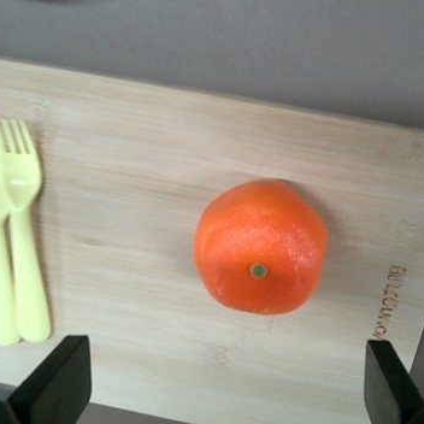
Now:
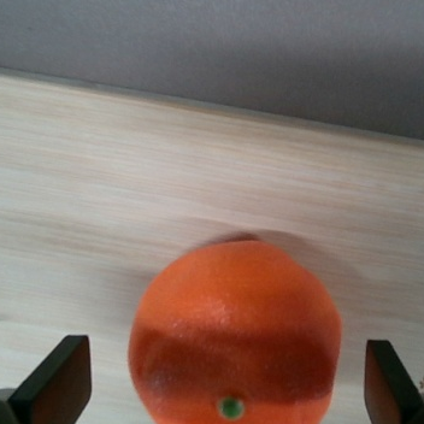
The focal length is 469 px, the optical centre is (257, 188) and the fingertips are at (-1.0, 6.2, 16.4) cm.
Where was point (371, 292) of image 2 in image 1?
[348, 222]
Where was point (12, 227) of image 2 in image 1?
[112, 177]
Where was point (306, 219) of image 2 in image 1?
[305, 171]
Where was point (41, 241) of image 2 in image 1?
[131, 187]
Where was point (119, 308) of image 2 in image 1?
[179, 235]
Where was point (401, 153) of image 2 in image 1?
[365, 128]
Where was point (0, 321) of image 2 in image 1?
[97, 245]
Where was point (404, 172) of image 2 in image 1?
[367, 140]
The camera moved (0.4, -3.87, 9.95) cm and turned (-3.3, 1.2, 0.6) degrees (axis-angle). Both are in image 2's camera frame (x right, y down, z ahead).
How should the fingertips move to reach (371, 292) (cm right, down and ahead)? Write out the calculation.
Match in image 1: (348, 222)
Lens distortion: small
With the camera's turn undone = (348, 222) rotated by (3.3, -1.2, -0.6) degrees = (338, 194)
Parallax in y = 194 − 292 = -98 px
Pixels from centre = 194 − 188 = 6 px
Depth = (focal length × move down − pixels from centre × move ahead) ÷ parallax = (469 × (-3.87) − 6 × 9.95) ÷ (-98) = (-1815.03 − 59.7) ÷ (-98) = -1874.73 ÷ (-98) = 19.1 cm
Right of the camera = (x − centre x) × depth ÷ focal length = (371 − 257) × 19.1 ÷ 469 = 4.6 cm
Down from the camera = (y − centre y) × depth ÷ focal length = (292 − 188) × 19.1 ÷ 469 = 4.2 cm
From the fingertips = (right, down, depth) − fingertips = (4.6, 4.2, 19.1) − (-1.0, 6.2, 16.4) = (5.6, -2.0, 2.7) cm
Would the fingertips close on that exact spot? no
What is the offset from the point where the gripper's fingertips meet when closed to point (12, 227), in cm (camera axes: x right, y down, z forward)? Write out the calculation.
Match in image 1: (112, 177)
Lens distortion: small
With the camera's turn undone = (112, 177) rotated by (3.3, -1.2, -0.6) degrees = (100, 151)
Parallax in x = 100 − 12 = 88 px
Pixels from centre = 100 − 257 = -157 px
Depth = (focal length × move right − pixels from centre × move ahead) ÷ parallax = (469 × 0.4 − (-157) × 9.95) ÷ 88 = (187.6 − (-1562.15)) ÷ 88 = 1749.75 ÷ 88 = 19.9 cm
Right of the camera = (x − centre x) × depth ÷ focal length = (12 − 257) × 19.9 ÷ 469 = -10.4 cm
Down from the camera = (y − centre y) × depth ÷ focal length = (227 − 188) × 19.9 ÷ 469 = 1.7 cm
From the fingertips = (right, down, depth) − fingertips = (-10.4, 1.7, 19.9) − (-1.0, 6.2, 16.4) = (-9.4, -4.5, 3.5) cm
Would the fingertips close on that exact spot? no
